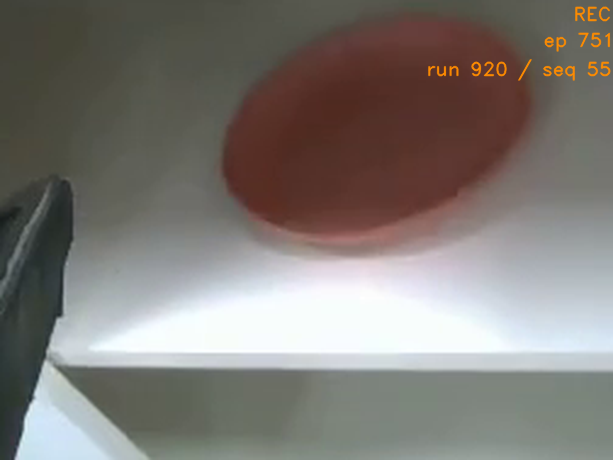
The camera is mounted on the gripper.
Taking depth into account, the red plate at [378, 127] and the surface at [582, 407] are 317 millimetres apart.
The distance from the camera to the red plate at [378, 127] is 435 millimetres.
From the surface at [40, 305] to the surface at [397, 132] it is 338 millimetres.
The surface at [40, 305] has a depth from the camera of 108 millimetres.
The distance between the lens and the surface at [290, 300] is 393 millimetres.
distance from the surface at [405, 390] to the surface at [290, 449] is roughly 108 millimetres
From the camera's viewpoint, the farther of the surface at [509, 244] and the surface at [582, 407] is the surface at [582, 407].
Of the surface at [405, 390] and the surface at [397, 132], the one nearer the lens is the surface at [397, 132].
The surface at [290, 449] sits 667 millimetres from the camera.
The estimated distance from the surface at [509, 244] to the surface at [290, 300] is 110 millimetres.
